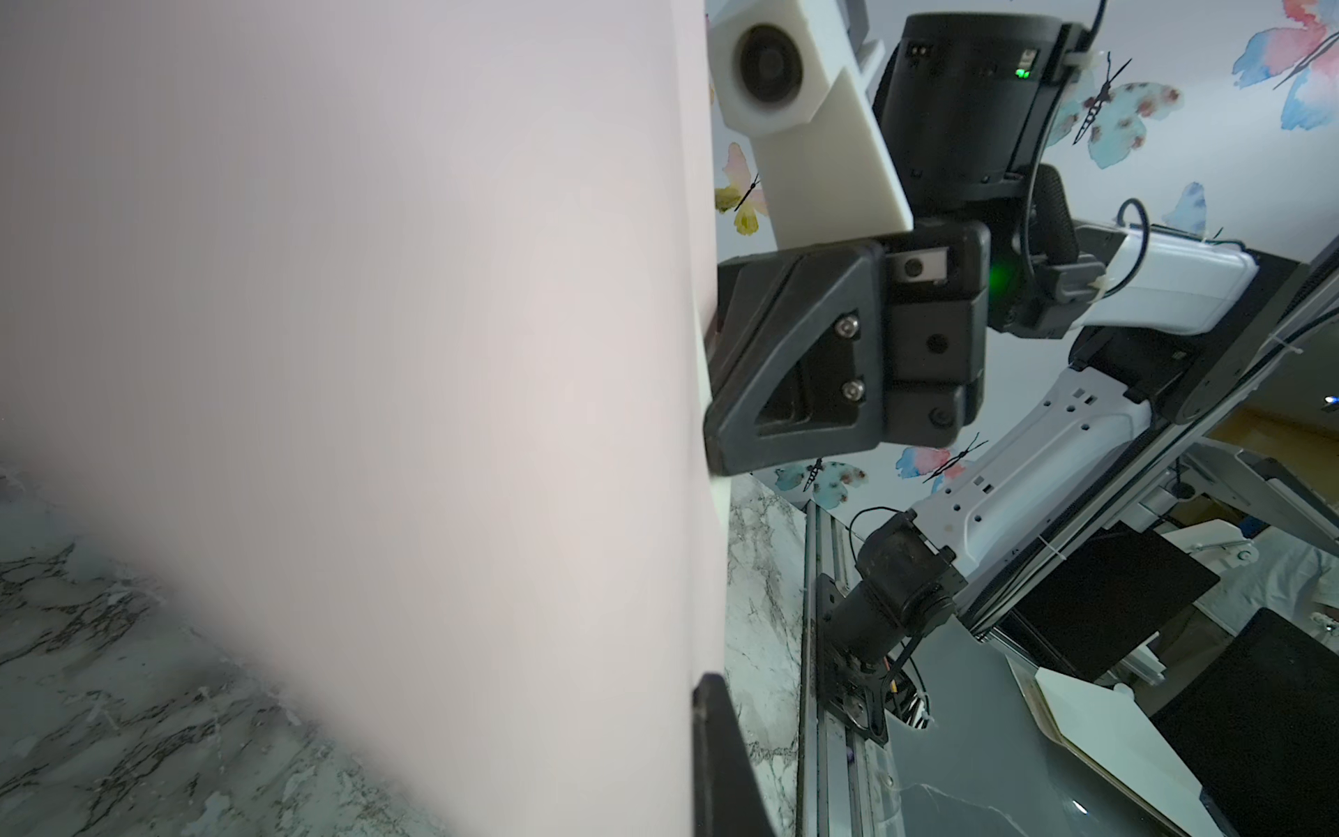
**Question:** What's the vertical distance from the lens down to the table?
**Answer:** 11.0 in

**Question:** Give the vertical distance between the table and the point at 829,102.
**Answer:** 12.4 in

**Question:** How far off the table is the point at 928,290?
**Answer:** 11.6 in

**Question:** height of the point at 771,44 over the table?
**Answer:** 12.5 in

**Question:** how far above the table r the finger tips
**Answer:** 8.0 in

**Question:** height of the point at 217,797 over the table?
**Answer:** 0.0 in

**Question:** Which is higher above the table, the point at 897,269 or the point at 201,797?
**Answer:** the point at 897,269

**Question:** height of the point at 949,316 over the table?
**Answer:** 11.5 in

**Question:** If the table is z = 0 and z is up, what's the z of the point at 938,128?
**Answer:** 13.5 in

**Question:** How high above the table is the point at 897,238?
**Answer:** 11.8 in

